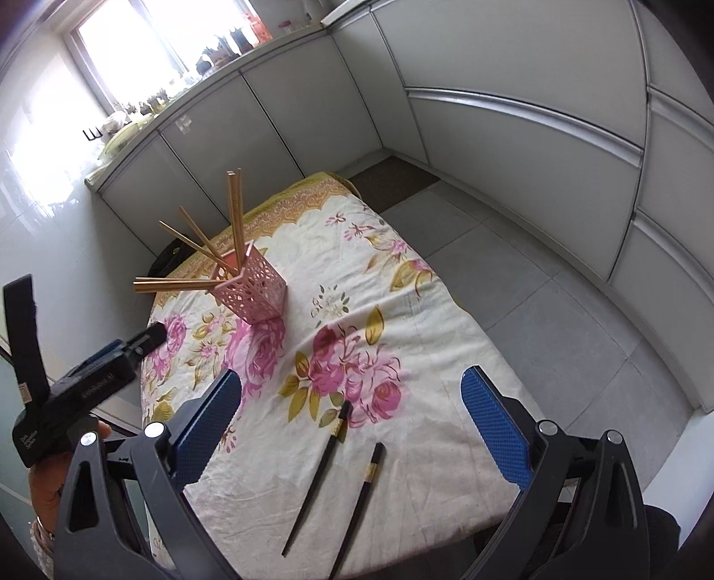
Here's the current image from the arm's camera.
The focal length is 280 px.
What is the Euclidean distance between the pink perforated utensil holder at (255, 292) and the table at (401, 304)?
199mm
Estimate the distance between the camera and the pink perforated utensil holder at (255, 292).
367mm
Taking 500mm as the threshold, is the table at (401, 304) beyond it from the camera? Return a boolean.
False
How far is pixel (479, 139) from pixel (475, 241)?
300mm
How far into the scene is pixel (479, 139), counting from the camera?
573mm
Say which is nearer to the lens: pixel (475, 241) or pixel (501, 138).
Pixel (501, 138)
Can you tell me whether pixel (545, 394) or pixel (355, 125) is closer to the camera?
Pixel (545, 394)
